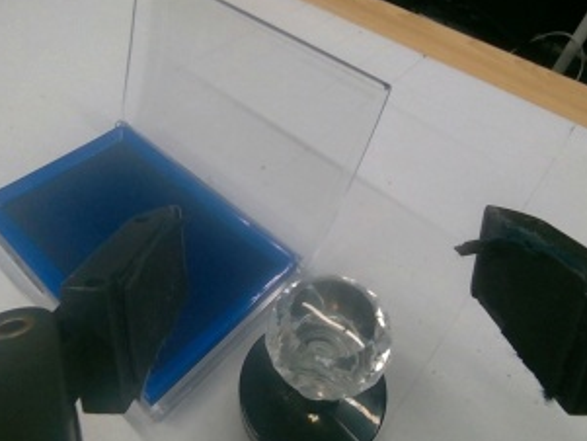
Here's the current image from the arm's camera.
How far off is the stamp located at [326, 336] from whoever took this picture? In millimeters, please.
114 mm

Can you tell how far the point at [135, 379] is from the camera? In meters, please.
0.074 m

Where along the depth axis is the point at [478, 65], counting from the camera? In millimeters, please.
368 mm

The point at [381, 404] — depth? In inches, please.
5.7 in

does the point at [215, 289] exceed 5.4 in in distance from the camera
yes

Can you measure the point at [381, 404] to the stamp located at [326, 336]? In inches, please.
2.0 in

